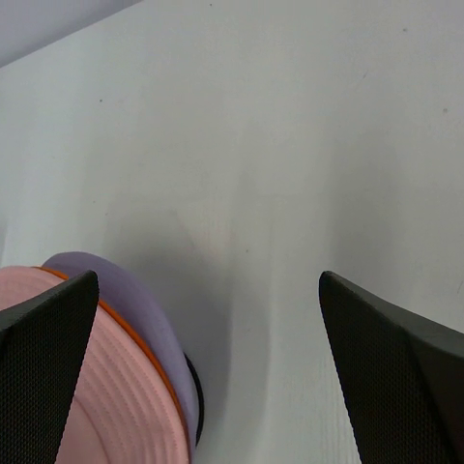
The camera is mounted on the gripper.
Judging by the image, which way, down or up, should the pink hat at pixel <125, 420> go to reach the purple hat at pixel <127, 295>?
up
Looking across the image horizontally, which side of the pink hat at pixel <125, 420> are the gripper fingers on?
right
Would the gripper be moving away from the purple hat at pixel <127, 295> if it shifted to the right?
yes
